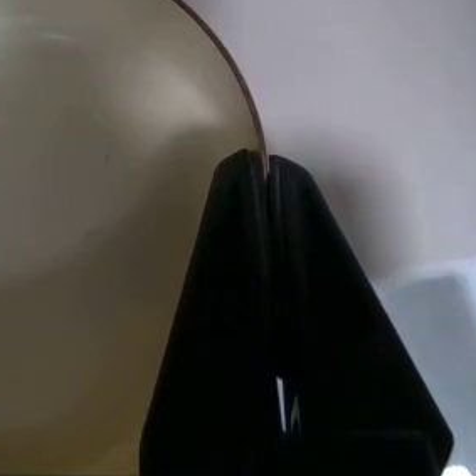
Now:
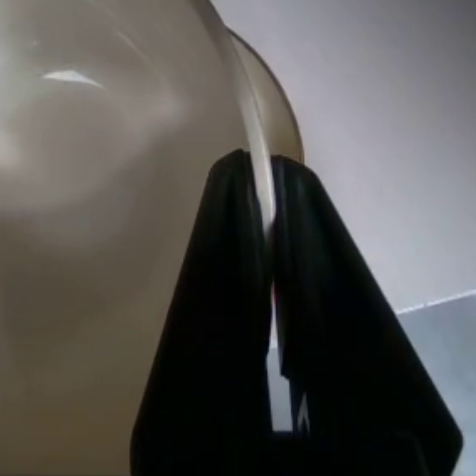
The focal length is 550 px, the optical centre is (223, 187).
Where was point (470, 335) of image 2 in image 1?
[443, 317]
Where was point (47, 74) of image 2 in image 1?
out of view
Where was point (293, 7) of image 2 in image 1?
out of view
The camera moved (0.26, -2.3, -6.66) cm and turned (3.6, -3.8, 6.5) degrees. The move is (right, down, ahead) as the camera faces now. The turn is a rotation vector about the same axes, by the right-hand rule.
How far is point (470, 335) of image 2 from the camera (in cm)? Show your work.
In image 1: (443, 317)
Lens distortion: small
With the camera's turn undone = (443, 317) rotated by (-3.6, 3.8, -6.5) degrees = (507, 329)
Disparity in x = 507 - 470 = 37 px
Pixels from centre = 507 - 223 = 284 px
Depth = (focal length * move right - pixels from centre * move ahead) / disparity = (550 * 0.26 - 284 * (-6.66)) / 37 = (143 - (-1891.44)) / 37 = 2034.44 / 37 = 55.0 cm
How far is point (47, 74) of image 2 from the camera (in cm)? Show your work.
In image 1: out of view, so can't triangulate
Depth by eye ~ 17.0 cm
